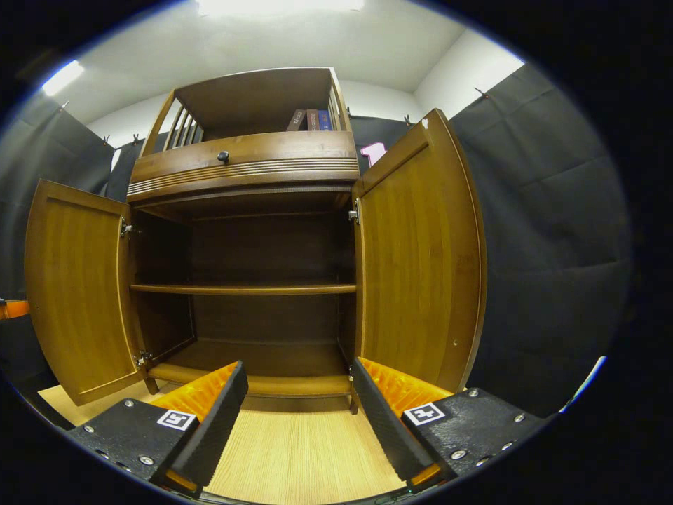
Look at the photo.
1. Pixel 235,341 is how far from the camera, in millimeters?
The camera is 781 millimeters from pixel 235,341.
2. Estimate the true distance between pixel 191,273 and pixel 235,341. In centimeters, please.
~36 centimeters
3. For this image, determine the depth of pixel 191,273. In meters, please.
Roughly 0.73 meters.
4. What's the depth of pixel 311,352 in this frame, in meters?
0.75 meters or so.
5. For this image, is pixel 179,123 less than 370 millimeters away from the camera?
No.
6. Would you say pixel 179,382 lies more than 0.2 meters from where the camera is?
Yes.
